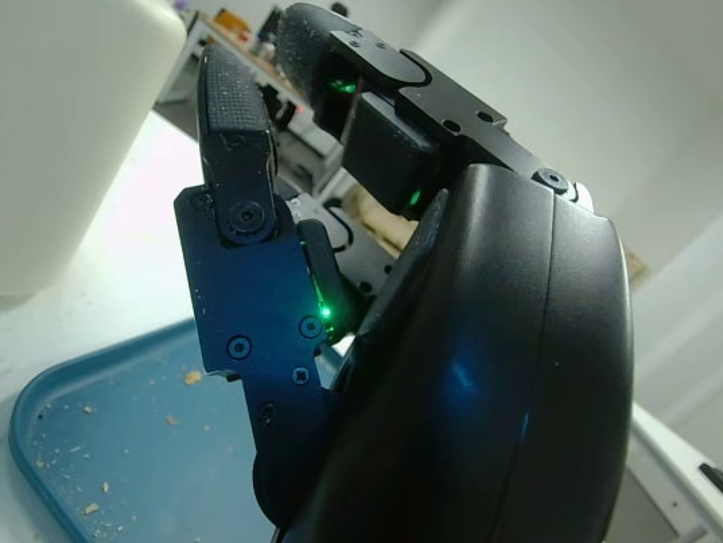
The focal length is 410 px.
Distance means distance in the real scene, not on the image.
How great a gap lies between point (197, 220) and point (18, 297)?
18.0 cm

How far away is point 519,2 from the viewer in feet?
8.52

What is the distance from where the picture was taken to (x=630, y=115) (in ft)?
9.49

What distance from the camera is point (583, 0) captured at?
8.539 ft

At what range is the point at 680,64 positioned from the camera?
2.78 metres

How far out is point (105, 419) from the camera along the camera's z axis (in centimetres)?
17.2

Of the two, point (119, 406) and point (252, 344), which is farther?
point (119, 406)

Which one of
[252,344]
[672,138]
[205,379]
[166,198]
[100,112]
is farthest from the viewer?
[672,138]

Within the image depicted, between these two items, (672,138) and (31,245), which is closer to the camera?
(31,245)

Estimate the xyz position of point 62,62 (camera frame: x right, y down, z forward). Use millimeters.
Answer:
(-110, -77, 141)

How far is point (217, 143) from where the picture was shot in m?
0.08

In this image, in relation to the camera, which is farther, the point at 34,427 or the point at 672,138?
the point at 672,138

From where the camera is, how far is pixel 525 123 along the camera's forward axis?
113.29 inches

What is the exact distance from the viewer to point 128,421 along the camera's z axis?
179 millimetres

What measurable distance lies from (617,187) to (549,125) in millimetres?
741

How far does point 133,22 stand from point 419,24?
3.04 metres

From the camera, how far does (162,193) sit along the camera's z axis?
13.84 inches

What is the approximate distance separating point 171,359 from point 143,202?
16.2 centimetres

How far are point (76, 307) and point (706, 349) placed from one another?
3.53m

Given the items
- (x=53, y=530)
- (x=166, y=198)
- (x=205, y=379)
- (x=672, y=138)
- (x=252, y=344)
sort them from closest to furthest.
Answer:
(x=252, y=344) < (x=53, y=530) < (x=205, y=379) < (x=166, y=198) < (x=672, y=138)

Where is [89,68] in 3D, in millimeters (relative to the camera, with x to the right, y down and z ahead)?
(-104, -78, 148)

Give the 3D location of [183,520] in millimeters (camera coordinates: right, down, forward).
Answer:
(-72, 101, 165)

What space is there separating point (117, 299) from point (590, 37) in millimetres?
3350
